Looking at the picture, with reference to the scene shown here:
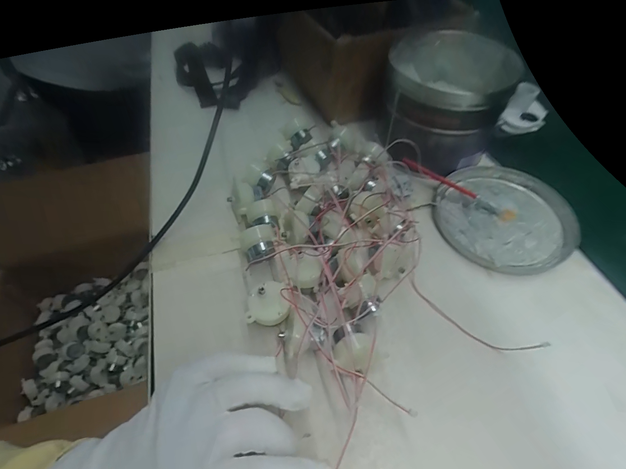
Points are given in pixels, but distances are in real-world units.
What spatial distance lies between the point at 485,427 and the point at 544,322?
10.3cm

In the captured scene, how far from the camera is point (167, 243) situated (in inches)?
12.40

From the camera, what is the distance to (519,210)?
347 mm

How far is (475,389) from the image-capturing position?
242 mm

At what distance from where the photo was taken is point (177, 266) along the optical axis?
0.30 metres

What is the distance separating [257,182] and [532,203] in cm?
29.0

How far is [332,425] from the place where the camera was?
22.8 centimetres

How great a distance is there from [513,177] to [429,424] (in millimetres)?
279

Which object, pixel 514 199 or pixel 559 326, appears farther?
pixel 514 199

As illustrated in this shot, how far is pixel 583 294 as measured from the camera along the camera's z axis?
283 mm

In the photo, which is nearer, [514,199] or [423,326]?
[423,326]

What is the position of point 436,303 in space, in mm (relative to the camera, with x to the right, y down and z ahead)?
(104, 58, 279)

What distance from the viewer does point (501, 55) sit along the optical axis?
35.1cm

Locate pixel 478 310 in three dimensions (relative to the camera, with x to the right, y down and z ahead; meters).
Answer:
(0.138, 0.064, 0.279)

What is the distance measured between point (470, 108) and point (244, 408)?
1.066 ft

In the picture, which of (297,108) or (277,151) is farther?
(297,108)

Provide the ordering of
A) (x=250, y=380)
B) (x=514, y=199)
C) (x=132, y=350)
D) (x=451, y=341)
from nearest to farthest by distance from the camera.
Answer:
1. (x=250, y=380)
2. (x=451, y=341)
3. (x=514, y=199)
4. (x=132, y=350)

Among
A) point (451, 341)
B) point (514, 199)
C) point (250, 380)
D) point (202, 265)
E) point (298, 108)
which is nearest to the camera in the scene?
point (250, 380)

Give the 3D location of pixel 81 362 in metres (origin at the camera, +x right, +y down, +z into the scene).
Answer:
(-0.401, 0.222, 0.575)

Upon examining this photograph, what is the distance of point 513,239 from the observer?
325 millimetres

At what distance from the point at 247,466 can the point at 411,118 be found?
1.063 ft

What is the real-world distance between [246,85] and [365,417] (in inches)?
18.99

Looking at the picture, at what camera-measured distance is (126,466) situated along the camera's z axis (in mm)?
184
